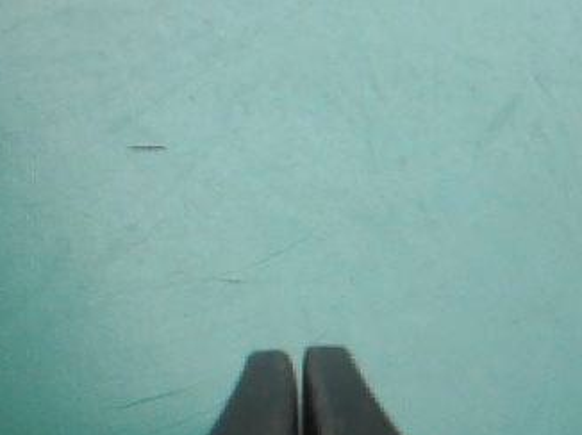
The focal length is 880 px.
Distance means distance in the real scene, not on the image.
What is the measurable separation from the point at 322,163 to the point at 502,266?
0.196 feet

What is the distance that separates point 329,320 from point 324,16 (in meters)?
0.089

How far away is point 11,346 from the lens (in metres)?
0.221

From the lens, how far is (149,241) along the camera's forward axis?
0.235 meters

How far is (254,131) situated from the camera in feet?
0.816

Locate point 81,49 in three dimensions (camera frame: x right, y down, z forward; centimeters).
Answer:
(-5.8, -4.7, 24.4)

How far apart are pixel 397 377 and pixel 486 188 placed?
0.199ft

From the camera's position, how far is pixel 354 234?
247 millimetres

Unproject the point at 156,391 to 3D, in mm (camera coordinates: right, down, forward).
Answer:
(-34, 44, 226)

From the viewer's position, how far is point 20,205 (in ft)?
0.754

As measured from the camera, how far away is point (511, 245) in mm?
253

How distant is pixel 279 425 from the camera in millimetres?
95

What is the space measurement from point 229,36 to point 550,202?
0.105 m

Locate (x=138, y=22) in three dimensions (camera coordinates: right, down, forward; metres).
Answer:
(-0.043, -0.056, 0.249)

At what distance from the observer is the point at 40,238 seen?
0.229 meters

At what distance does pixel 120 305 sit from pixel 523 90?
136 millimetres

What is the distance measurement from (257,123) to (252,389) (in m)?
0.153

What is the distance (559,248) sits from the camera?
255 mm
